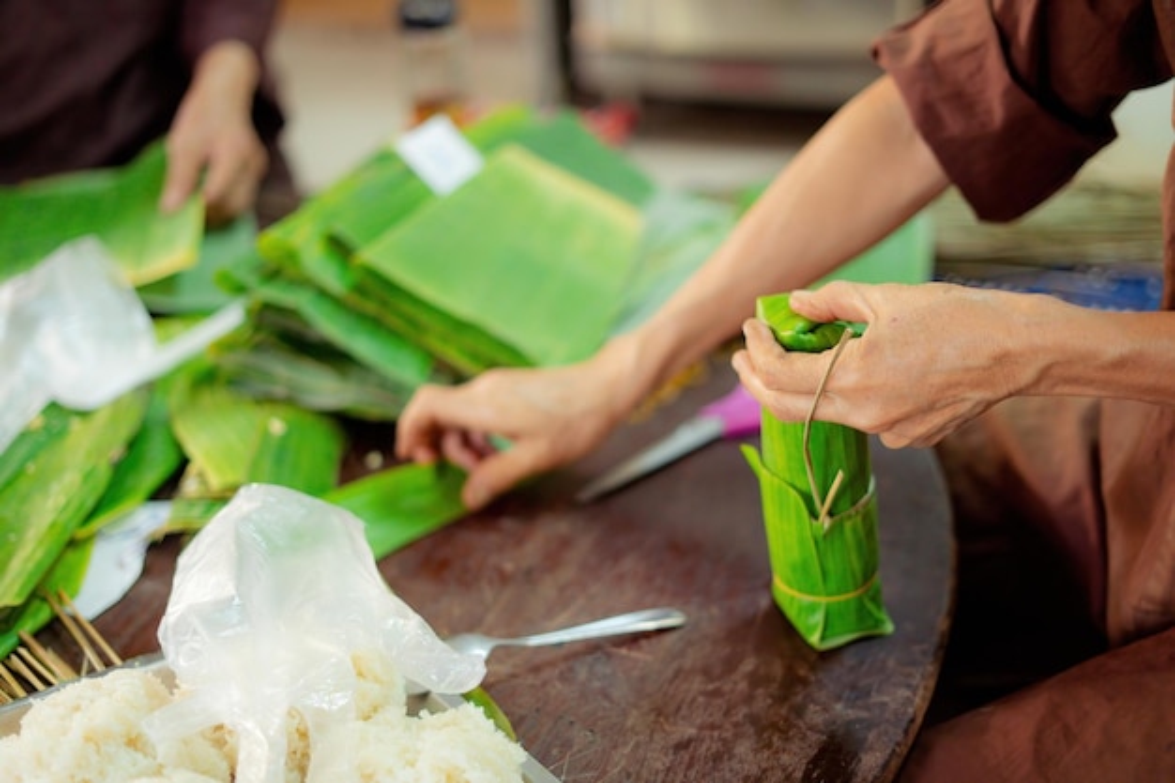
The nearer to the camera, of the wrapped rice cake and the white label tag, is the wrapped rice cake.
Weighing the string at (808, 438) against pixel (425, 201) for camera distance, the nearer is the string at (808, 438).
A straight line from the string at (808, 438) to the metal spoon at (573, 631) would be 20.0 centimetres long.
